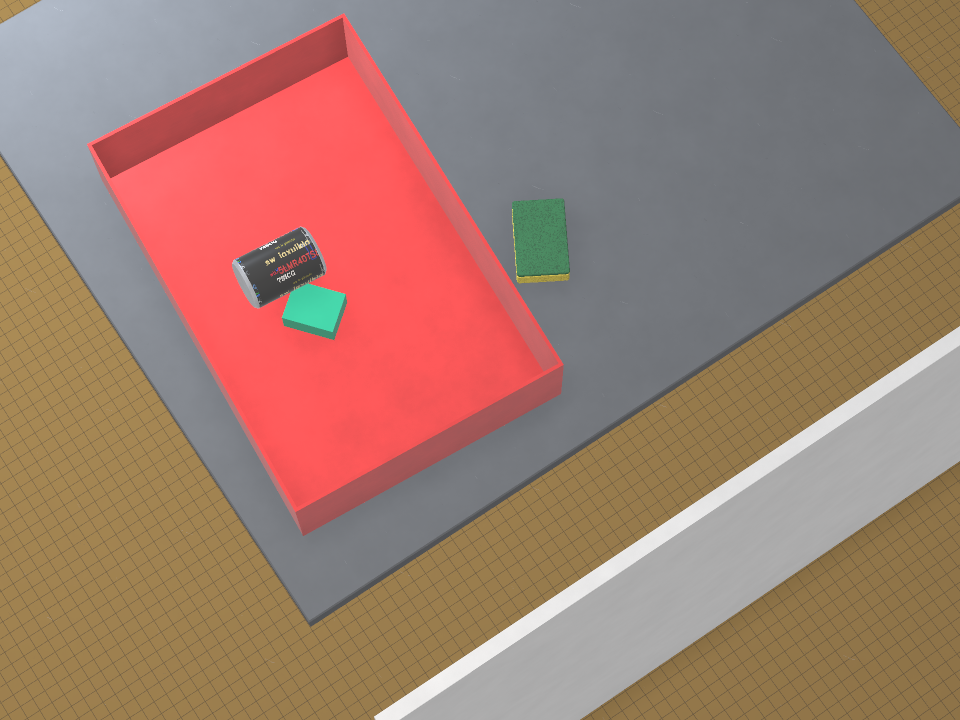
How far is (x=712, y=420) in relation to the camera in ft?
12.025

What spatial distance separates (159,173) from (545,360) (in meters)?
0.622

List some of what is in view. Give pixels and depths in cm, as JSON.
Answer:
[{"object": "block", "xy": [315, 310], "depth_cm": 293.4}]

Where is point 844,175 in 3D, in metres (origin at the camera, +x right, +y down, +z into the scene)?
(0.515, -0.261, 3.035)

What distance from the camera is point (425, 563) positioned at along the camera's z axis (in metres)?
3.585

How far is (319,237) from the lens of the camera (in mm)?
3005

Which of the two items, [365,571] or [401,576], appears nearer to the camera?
[365,571]

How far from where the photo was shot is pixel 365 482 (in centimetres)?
280.2

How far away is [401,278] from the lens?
2.984 meters

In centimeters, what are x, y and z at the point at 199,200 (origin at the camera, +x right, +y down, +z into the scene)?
(-39.5, -22.5, 302.5)

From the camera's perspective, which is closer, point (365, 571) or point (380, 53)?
point (365, 571)

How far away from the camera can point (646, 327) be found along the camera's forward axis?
2.960 meters

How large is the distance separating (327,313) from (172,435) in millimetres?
818

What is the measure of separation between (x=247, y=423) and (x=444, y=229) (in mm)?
426

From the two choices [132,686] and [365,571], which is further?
[132,686]

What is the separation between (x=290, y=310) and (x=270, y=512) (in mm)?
279

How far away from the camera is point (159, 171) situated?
9.974ft

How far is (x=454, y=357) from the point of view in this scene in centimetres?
294.4
